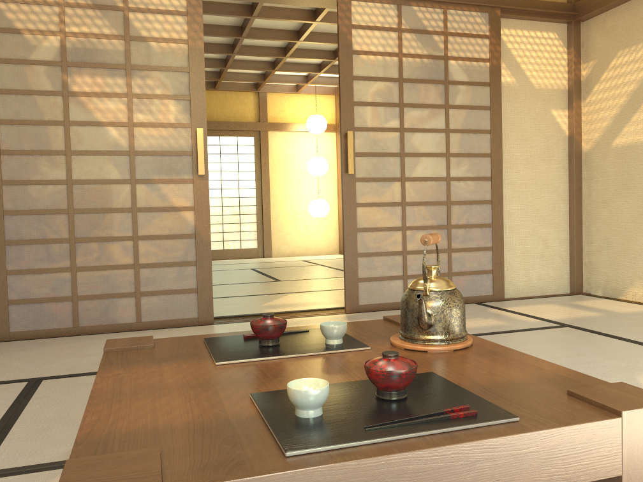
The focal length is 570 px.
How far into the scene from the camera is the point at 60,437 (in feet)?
6.00

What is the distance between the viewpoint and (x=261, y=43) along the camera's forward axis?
754 centimetres

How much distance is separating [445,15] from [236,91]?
609 cm

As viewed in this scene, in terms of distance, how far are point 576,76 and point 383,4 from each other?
1.77 meters

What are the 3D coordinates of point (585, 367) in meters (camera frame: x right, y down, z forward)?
(1.15, 0.55, 2.47)

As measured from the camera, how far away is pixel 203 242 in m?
3.73

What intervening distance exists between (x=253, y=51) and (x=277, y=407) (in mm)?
7261

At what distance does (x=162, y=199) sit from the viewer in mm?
3657

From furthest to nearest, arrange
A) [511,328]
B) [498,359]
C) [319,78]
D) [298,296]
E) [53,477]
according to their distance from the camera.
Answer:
[319,78] → [298,296] → [511,328] → [53,477] → [498,359]

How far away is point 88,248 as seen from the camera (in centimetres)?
353

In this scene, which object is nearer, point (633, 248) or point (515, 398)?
point (515, 398)

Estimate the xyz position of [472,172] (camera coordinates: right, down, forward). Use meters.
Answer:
(1.15, -0.52, 4.33)

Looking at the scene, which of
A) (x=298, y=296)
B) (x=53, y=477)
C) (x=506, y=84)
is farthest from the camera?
(x=298, y=296)

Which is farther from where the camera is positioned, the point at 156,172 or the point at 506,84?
the point at 506,84

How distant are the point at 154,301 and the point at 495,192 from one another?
2648 mm

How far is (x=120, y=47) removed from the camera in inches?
140

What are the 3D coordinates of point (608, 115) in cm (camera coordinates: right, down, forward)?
(224, -98, 441)

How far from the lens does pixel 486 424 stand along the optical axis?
0.92 m

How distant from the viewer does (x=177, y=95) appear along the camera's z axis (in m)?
3.66

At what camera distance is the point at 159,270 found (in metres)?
3.67

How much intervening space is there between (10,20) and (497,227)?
3.59m

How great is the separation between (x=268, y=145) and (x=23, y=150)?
6691 mm

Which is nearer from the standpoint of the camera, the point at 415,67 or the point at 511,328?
the point at 511,328
